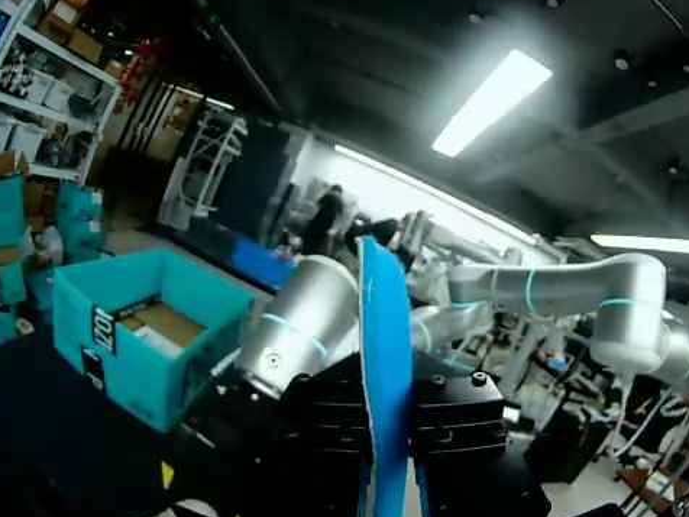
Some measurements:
What's the depth of the point at [588, 448] in this frame, in meters? Number only. 1.27
Could you estimate how far the point at [346, 70] is from the camera, in meters? Number only. 3.15
Which has more distance from the camera: the point at [591, 220] or the point at [267, 0]? point at [591, 220]
